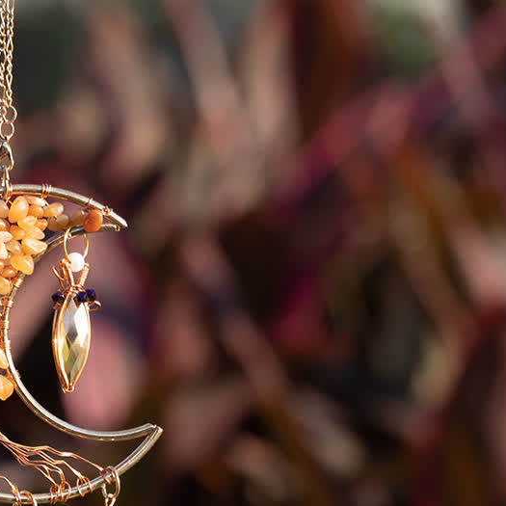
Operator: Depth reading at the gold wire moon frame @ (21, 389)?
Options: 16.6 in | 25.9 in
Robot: 16.6 in
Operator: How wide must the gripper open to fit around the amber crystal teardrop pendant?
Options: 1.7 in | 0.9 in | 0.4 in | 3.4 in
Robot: 0.4 in
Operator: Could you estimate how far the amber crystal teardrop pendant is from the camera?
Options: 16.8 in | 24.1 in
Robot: 16.8 in
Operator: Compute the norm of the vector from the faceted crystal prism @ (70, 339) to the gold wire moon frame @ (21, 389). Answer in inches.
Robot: 0.7 in
